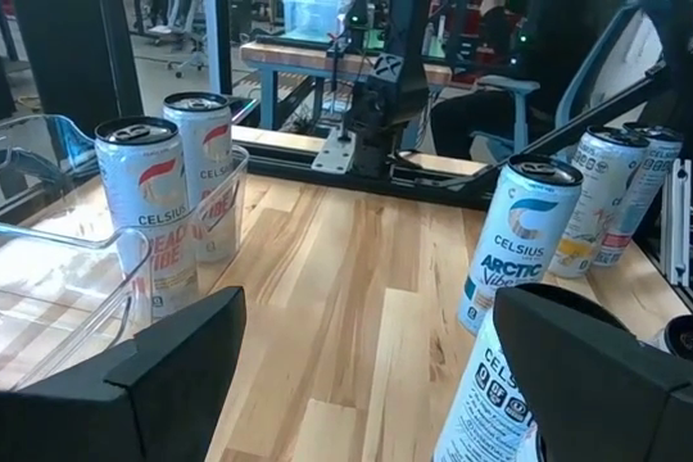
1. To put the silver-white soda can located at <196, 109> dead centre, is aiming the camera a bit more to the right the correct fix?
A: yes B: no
B
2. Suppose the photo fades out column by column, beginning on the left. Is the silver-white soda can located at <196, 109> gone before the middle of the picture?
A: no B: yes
B
